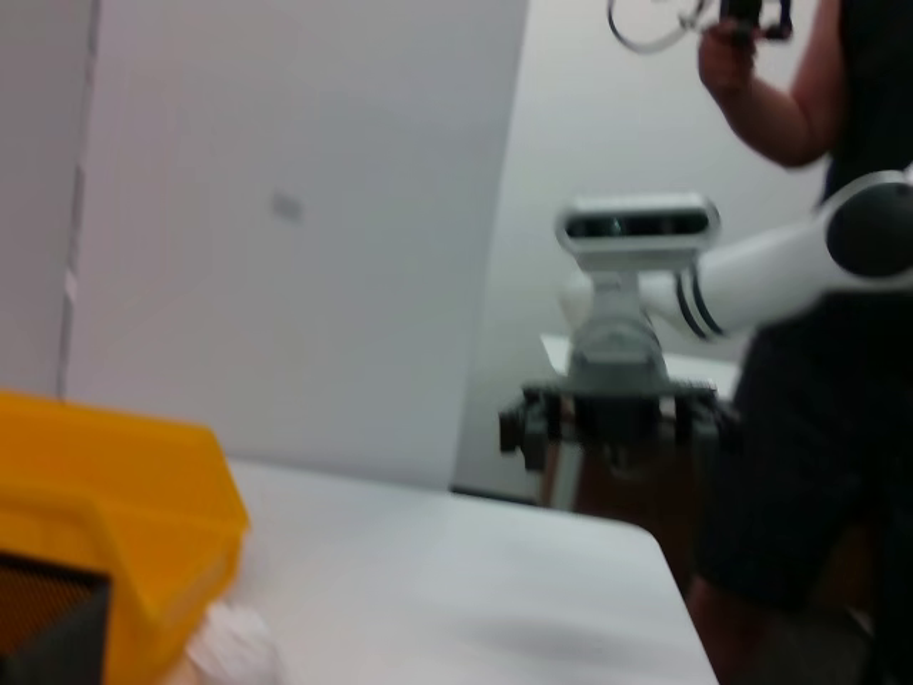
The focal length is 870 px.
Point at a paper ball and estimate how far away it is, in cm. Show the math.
Location: (234, 642)
Edge pixels: (189, 642), (274, 642)
Apparent size = 274 - 189 = 85 px
Physical size: about 4.4 cm
Distance from the camera = focal length * physical size / apparent size = 870 * 4.4 / 85 = 45.0 cm
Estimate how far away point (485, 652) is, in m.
0.568
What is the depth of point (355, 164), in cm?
83.4
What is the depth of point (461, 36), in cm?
81.4
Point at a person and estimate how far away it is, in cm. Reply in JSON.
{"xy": [813, 357], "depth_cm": 118.3}
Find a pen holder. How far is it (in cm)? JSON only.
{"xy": [50, 628], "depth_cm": 32.4}
